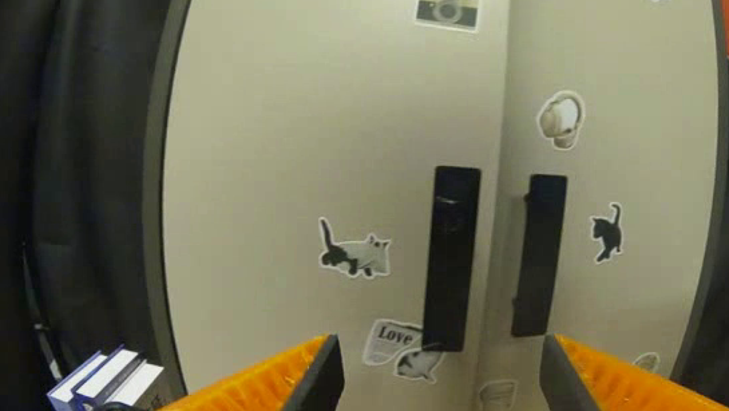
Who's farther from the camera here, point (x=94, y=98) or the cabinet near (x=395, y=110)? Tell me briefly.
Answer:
For point (x=94, y=98) versus the cabinet near (x=395, y=110), the deeper object is point (x=94, y=98).
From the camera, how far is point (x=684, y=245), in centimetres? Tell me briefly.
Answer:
Point (x=684, y=245) lies at roughly 31.7 cm from the camera.
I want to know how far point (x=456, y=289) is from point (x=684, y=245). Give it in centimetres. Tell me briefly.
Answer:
Taking depth into account, point (x=456, y=289) and point (x=684, y=245) are 23.8 cm apart.
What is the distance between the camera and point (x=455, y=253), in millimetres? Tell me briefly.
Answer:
The z-distance from the camera to point (x=455, y=253) is 270 mm.
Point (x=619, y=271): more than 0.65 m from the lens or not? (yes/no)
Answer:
no
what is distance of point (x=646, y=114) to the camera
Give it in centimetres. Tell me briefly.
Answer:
Point (x=646, y=114) has a depth from the camera of 29.9 cm.
